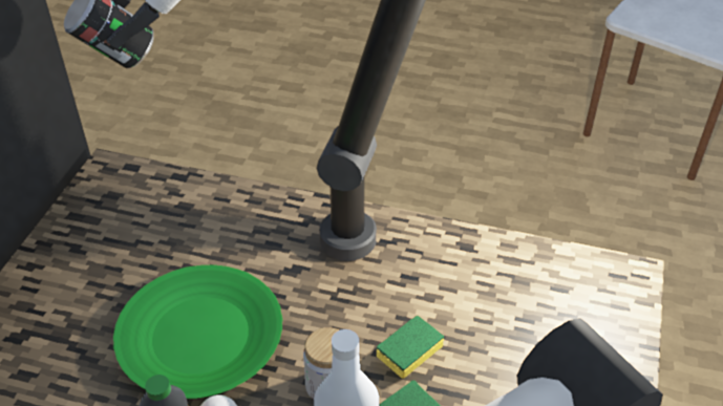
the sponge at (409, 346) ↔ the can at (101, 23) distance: 0.65 m
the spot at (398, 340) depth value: 1.28 m
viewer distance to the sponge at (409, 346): 1.27 m
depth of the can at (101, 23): 1.24 m
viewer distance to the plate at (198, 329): 1.32 m
